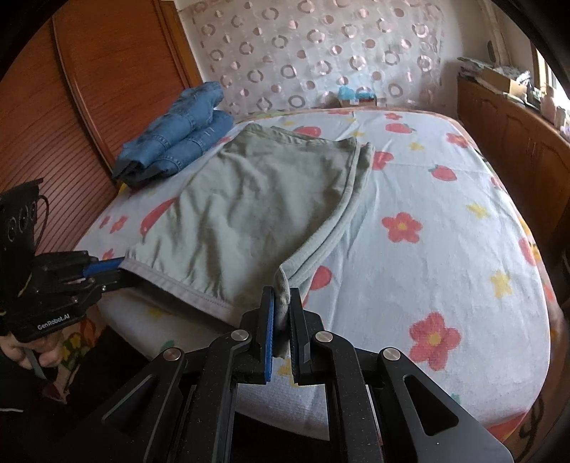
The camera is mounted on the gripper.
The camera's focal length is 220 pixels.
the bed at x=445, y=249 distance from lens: 131 millimetres
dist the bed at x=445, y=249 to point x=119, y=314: 291 millimetres
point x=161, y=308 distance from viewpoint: 158 millimetres
